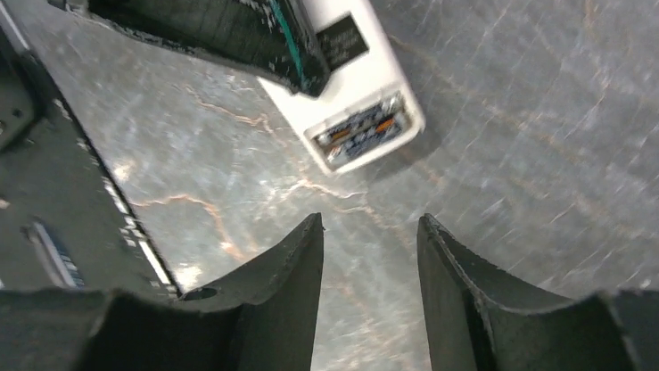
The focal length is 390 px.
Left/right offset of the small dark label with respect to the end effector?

Left 1.1cm.

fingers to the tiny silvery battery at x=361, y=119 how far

5.1cm.

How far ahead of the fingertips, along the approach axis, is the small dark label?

5.4cm.

